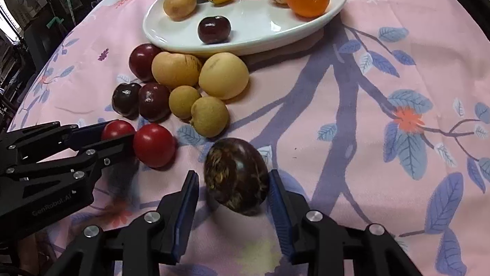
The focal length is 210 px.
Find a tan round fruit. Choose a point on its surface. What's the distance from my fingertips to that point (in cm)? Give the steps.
Where the fingertips would meet: pixel (235, 181), depth ≈ 12.9 cm
Tan round fruit: pixel (183, 96), depth ≈ 15.8 cm
Forward = object depth - fingertip depth = 15.8 - 12.9 = 2.9 cm
Right of the fingertips ≈ -3.9 cm
Down from the fingertips ≈ -5.6 cm
Distance = √(forward² + right² + down²) = √(2.9² + (-3.9)² + (-5.6)²) = 7.4 cm
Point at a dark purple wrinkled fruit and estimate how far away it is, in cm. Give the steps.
Location: (236, 171)
Edge pixels: (221, 204), (252, 145)
Span in pixels = √((252 - 221)² + (204 - 145)²) = 67 px
Actual span ≈ 3.6 cm
Depth = focal length × actual span / span in pixels = 210 × 3.6 / 67 = 11.3 cm
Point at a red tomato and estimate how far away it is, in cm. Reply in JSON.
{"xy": [154, 143], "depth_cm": 14.0}
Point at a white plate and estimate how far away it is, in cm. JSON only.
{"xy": [263, 25], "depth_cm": 21.3}
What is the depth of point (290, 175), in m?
0.13
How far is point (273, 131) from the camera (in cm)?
15.0
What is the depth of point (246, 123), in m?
0.16
